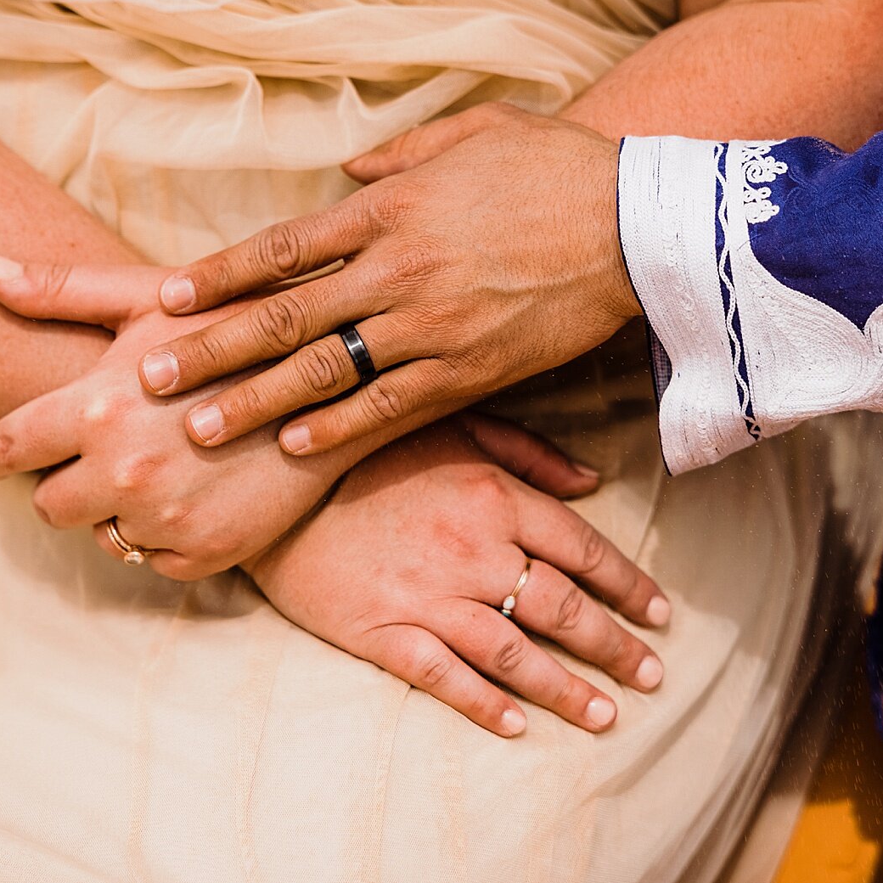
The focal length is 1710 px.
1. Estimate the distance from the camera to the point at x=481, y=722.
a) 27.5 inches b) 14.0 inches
a) 27.5 inches
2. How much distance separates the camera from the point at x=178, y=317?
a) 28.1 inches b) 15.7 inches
a) 28.1 inches
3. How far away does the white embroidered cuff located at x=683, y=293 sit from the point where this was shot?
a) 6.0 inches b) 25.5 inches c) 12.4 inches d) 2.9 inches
b) 25.5 inches
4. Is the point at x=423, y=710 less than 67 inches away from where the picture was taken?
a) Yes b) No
a) Yes
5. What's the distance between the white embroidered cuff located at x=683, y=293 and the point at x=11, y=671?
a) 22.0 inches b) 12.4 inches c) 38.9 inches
b) 12.4 inches
